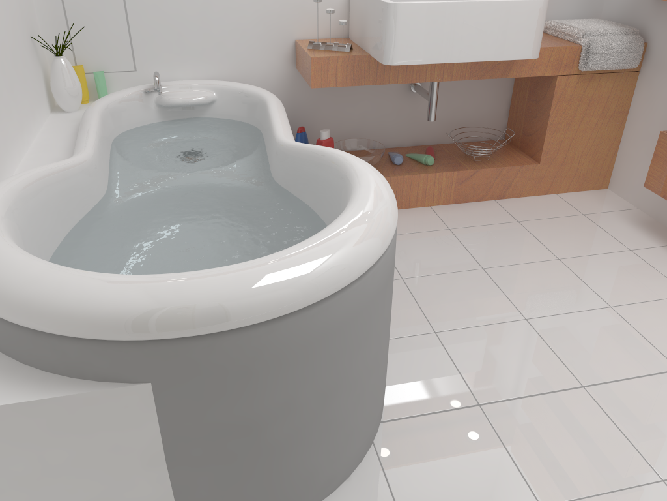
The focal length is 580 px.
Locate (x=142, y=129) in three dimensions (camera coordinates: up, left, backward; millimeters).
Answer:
(491, 778, -2349)

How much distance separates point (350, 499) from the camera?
1.37 meters

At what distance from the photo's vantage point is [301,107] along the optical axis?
8.94 feet

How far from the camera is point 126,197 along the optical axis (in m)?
1.79

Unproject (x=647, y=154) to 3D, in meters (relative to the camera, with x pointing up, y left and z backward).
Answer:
(0.44, -1.44, -2.64)

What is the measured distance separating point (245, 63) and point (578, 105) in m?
1.53

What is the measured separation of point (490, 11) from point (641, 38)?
86 centimetres

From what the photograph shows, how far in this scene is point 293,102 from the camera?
106 inches

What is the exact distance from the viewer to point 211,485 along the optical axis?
1170 millimetres

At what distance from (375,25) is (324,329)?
150 centimetres

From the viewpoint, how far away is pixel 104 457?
3.54 feet

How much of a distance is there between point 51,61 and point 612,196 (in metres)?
2.64

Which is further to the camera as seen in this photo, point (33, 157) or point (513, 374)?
point (33, 157)

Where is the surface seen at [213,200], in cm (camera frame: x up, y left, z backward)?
(15, 37, -177)

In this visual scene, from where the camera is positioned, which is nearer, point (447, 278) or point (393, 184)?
point (447, 278)

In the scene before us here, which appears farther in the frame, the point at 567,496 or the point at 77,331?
the point at 567,496

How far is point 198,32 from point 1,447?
193cm

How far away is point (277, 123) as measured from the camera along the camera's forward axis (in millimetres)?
2002

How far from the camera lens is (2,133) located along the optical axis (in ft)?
5.72

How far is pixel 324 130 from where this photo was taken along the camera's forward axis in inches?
100

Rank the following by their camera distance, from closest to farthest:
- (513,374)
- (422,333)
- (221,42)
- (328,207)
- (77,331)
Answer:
(77,331), (328,207), (513,374), (422,333), (221,42)

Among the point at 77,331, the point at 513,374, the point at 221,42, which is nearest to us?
the point at 77,331

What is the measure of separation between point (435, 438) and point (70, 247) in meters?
1.09
